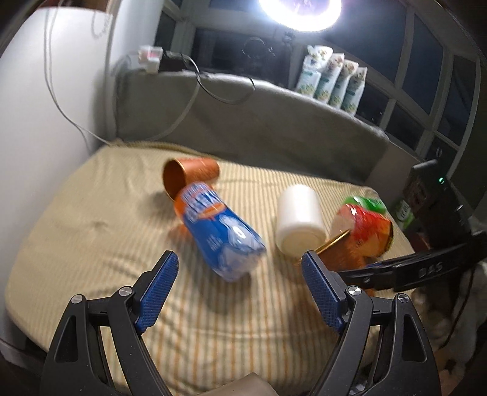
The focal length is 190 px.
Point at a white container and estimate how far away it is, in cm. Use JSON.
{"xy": [300, 227], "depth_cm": 22.6}
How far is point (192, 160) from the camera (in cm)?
29.7
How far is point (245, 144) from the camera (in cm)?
48.2
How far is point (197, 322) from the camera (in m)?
0.16
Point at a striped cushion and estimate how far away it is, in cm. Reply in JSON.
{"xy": [110, 221], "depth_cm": 23.3}
